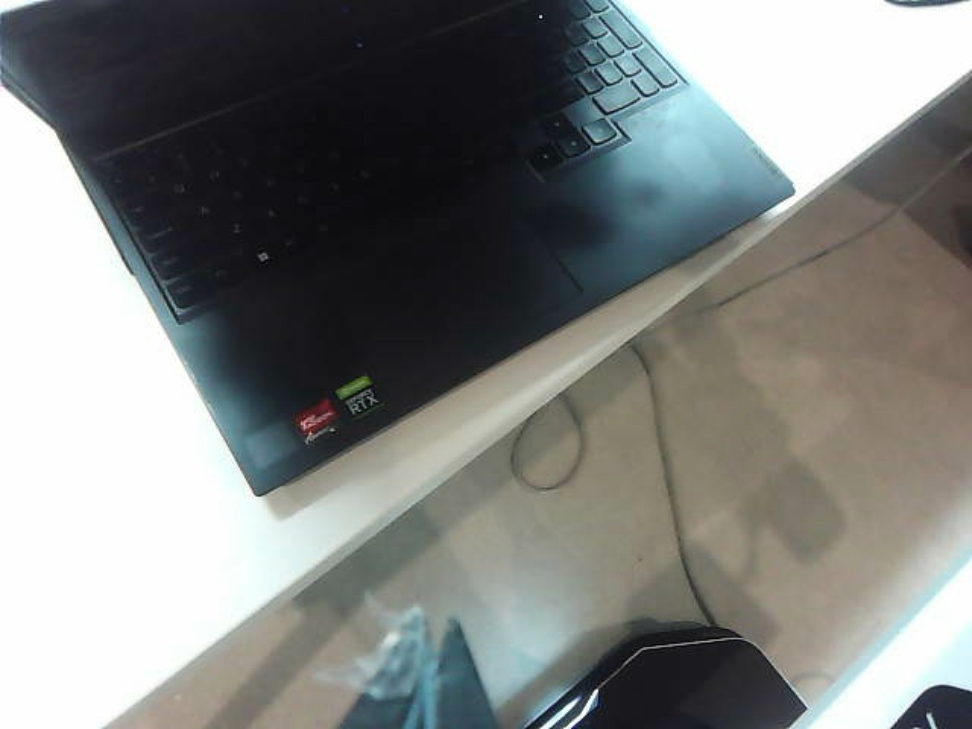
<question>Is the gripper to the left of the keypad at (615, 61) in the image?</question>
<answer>yes</answer>
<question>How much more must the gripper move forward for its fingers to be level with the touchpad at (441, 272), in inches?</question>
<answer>About 11.3 inches along the axis.</answer>
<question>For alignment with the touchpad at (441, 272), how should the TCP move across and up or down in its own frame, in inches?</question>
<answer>You'd move 1.0 inches to the left and 2.3 inches down.</answer>
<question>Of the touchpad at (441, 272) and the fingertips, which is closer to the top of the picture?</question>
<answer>The touchpad at (441, 272) is nearer the top of the picture than the fingertips.</answer>
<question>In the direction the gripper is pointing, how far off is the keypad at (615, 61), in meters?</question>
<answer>Approx. 0.429 meters.</answer>
